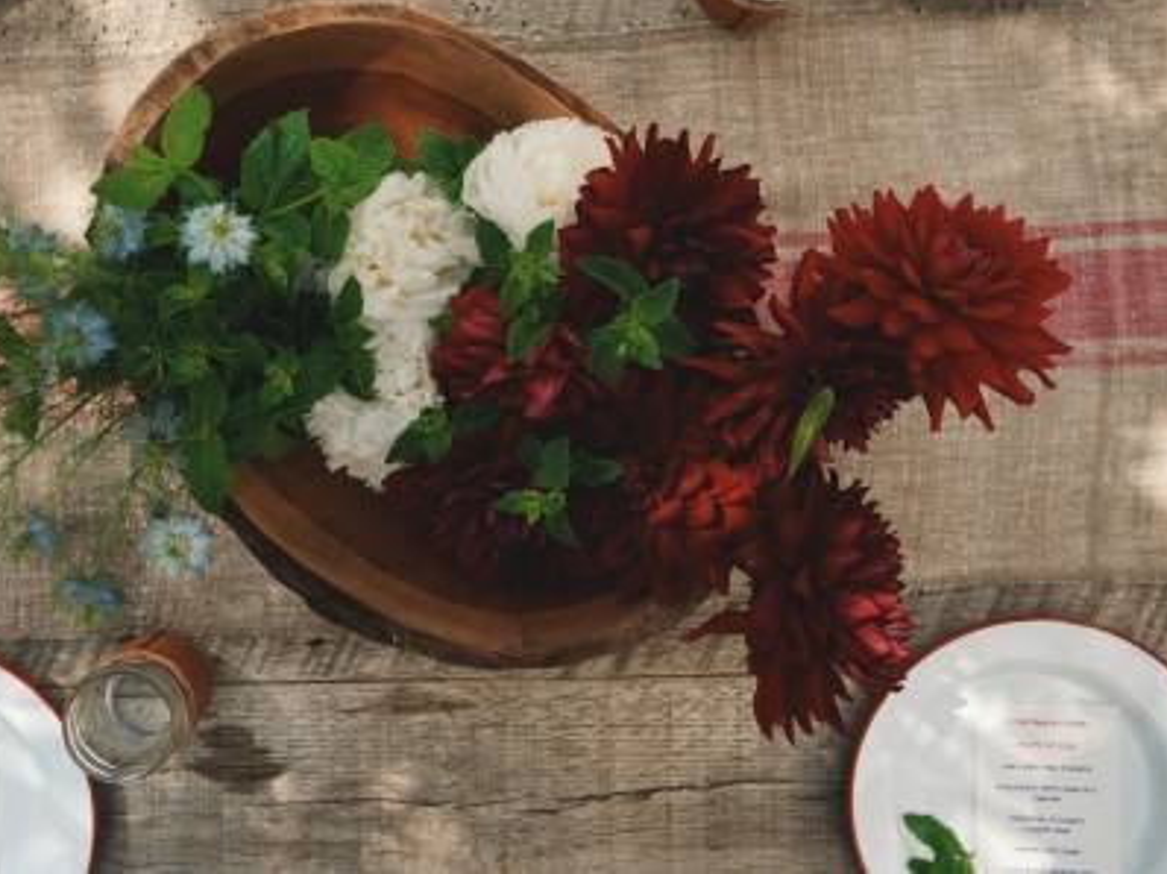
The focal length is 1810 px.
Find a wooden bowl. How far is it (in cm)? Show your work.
Location: (300, 491)
Endpoints: (318, 4), (458, 661)
Apparent span = √((458 - 318)² + (661 - 4)²) = 672 px
Physical span ≈ 41.2 cm
Depth = focal length × physical span / apparent span = 1810 × 41.2 / 672 = 111.0 cm
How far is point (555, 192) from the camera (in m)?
0.978
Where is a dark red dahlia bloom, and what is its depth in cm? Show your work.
Location: (819, 602)
Endpoints: (810, 731), (828, 476)
Apparent span = √((828 - 810)² + (731 - 476)²) = 256 px
Physical span ≈ 13.2 cm
Depth = focal length × physical span / apparent span = 1810 × 13.2 / 256 = 93.3 cm
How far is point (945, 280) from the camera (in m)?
0.871
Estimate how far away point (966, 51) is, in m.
1.341
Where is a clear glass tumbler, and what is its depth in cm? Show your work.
Location: (136, 708)
Endpoints: (80, 766), (192, 646)
Apparent span = √((192 - 80)² + (766 - 646)²) = 164 px
Physical span ≈ 11.3 cm
Depth = focal length × physical span / apparent span = 1810 × 11.3 / 164 = 124.7 cm
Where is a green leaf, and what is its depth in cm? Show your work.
Location: (277, 165)
Endpoints: (253, 212), (300, 109)
Apparent span = √((300 - 253)² + (212 - 109)²) = 113 px
Physical span ≈ 6.3 cm
Depth = focal length × physical span / apparent span = 1810 × 6.3 / 113 = 100.9 cm
